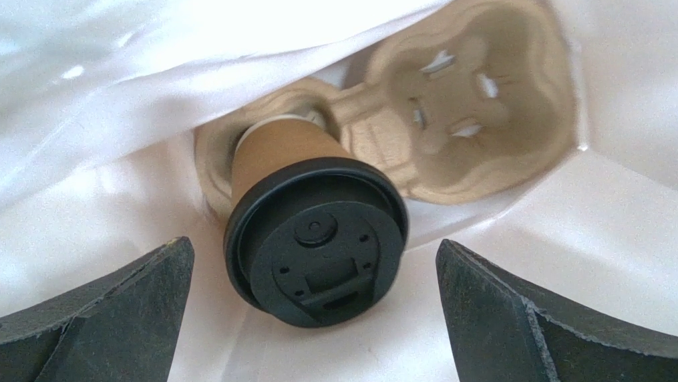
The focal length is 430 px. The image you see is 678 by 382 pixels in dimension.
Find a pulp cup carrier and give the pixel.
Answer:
[465,112]

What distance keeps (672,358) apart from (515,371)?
4.2cm

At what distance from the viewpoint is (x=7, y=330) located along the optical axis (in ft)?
0.228

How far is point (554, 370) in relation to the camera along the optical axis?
0.257 feet

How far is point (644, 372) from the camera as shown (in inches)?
2.27

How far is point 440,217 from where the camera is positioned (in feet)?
1.012

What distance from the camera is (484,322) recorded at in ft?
0.357

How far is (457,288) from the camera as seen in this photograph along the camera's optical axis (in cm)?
13.0

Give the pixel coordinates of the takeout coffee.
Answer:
(314, 238)

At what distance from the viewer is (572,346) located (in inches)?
2.88

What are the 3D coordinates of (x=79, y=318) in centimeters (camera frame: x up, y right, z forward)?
(-2.4, -4.8, 7.7)

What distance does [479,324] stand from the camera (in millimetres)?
113

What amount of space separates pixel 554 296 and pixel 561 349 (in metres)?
0.025

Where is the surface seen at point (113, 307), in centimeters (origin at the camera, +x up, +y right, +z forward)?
(-2.5, -4.8, 8.9)
